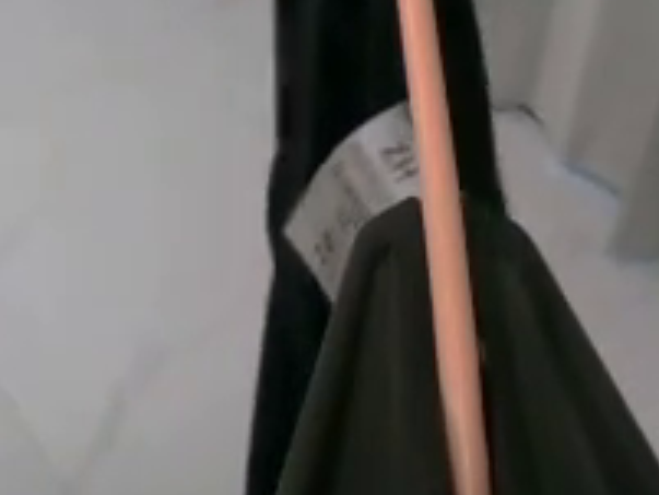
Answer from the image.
sensor-to-point at (34,83) distance ... 1.7 m
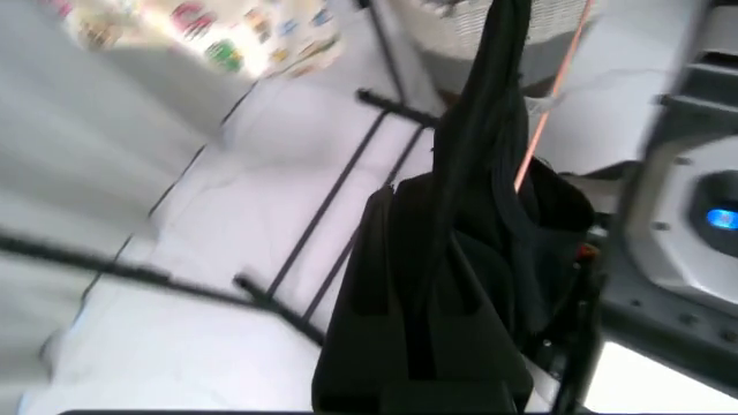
sensor-to-point at (260,106) distance ... 1.4 m
